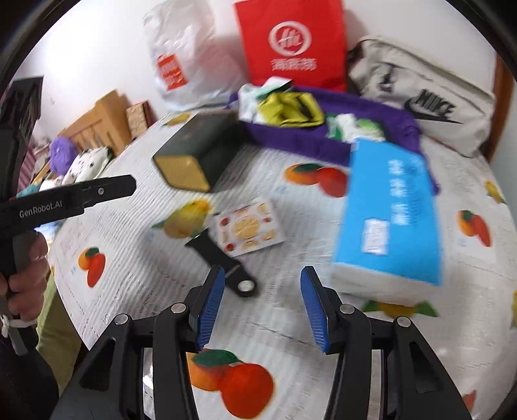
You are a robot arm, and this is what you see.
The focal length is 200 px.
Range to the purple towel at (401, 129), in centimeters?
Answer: It's roughly 26.2 cm from the lens.
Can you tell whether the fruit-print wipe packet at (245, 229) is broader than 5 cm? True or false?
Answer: True.
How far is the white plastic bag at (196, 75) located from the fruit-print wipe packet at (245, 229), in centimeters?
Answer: Roughly 39.1 cm.
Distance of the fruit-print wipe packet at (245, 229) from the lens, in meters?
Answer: Around 0.206 m.
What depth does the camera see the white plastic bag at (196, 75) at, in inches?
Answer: 13.7 in from the camera.
